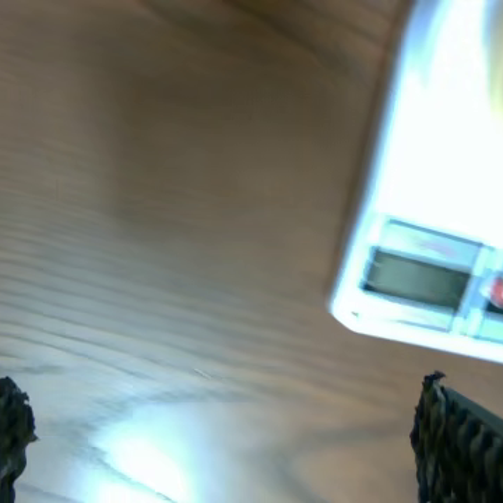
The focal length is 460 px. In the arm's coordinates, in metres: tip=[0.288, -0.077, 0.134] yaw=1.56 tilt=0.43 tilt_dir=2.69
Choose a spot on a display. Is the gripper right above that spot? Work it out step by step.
Display: pixel (407, 278)
Where the gripper would land: (170, 297)
Gap right in the image ≈ 0.122 m
Gap up in the image ≈ 0.010 m
Image right, in the arm's axes = (cos(yaw), sin(yaw)) = (cos(1.56), sin(1.56)) = (0.011, 1.000)
Image up, in the arm's axes = (-sin(yaw), cos(yaw)) = (-1.000, 0.011)
Move = gap right × image right + gap up × image up = 0.122 × (0.011, 1.000) + 0.010 × (-1.000, 0.011) = (-0.009, 0.122) m
Target = tip + move = (0.288, -0.077) + (-0.009, 0.122) = (0.279, 0.045) m
Distance to move = √((-0.009)² + 0.122²) = 0.122 m
Lined up (within 0.02 m)? 0.122 ≥ 0.02, so no
